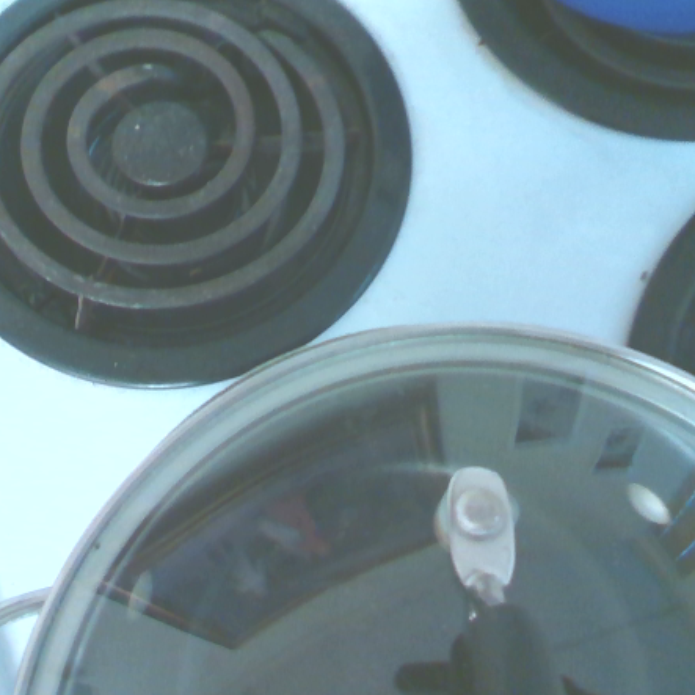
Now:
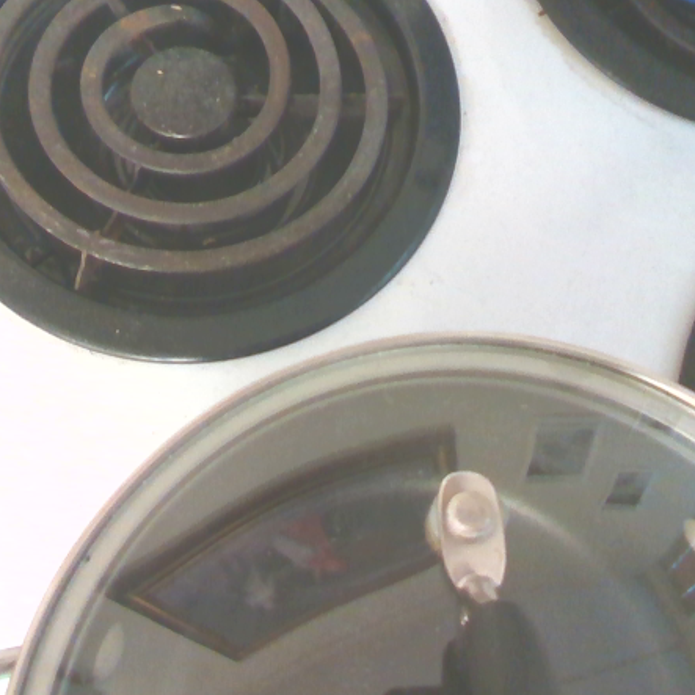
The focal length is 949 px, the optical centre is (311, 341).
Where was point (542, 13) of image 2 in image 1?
[480, 43]
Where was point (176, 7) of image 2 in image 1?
[148, 66]
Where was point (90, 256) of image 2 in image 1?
[86, 299]
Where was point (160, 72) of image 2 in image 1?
[138, 127]
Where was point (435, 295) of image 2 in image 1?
[399, 310]
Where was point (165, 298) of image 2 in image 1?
[156, 331]
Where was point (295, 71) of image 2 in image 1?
[260, 115]
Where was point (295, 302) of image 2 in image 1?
[273, 325]
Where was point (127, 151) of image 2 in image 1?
[113, 201]
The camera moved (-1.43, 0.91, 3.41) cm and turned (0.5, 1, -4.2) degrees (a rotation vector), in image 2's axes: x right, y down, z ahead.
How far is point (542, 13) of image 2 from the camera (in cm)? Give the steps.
Same point in image 1: (480, 43)
Lens distortion: small
Without the rotation = (480, 43) rotated by (-0.5, -1, 4.2) degrees = (483, 65)
Shift in x = 483 - 542 = -59 px
Pixels from centre = 483 - 311 = 172 px
Depth = (focal length * move right - pixels from centre * move ahead) / shift = (949 * (-1.43) - 172 * 3.41) / (-59) = (-1357.07 - 586.52) / (-59) = -1943.59 / (-59) = 32.9 cm
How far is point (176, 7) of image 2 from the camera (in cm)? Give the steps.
Same point in image 1: (148, 66)
Lens distortion: small
Without the rotation = (148, 66) rotated by (-0.5, -1, 4.2) degrees = (152, 62)
Shift in y = 62 - 7 = 55 px
Pixels from centre = 62 - 341 = -279 px
Depth = (focal length * move down - pixels from centre * move ahead) / shift = (949 * 0.91 - (-279) * 3.41) / 55 = (863.59 - (-951.39)) / 55 = 1814.98 / 55 = 33.0 cm
